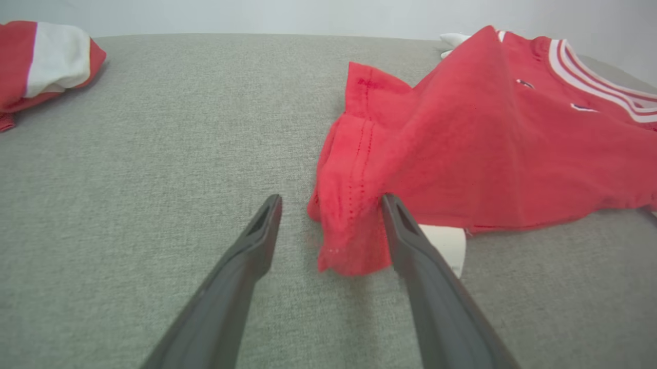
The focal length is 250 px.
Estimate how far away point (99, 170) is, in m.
0.15
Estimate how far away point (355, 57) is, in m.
0.29
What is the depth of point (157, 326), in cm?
10.8
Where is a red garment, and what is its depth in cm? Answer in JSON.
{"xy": [509, 146], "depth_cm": 13.6}
